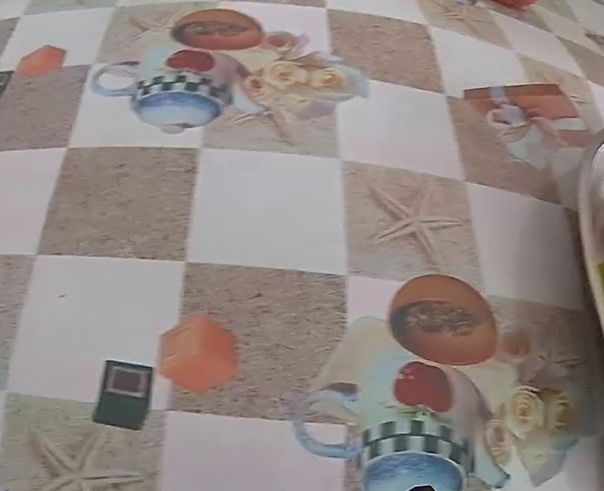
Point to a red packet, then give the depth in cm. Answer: red packet not visible
Tell me the distance from the camera to the checked tablecloth at pixel 265,222. Round it. Answer: around 20 cm
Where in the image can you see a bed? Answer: no bed in this image
